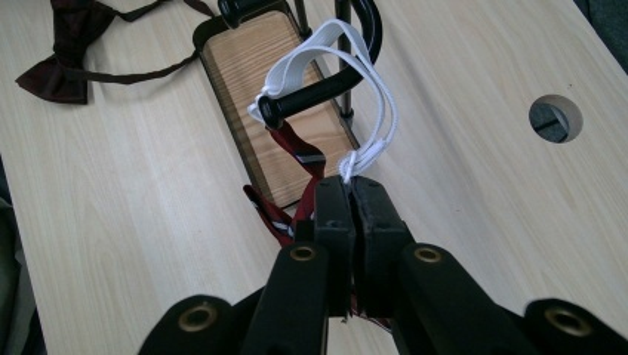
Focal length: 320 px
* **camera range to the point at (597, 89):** 0.31 m.
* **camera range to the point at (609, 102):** 0.31 m.
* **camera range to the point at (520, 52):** 0.32 m.
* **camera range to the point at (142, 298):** 0.29 m.
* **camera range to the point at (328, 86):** 0.10 m.
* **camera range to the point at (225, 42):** 0.32 m.
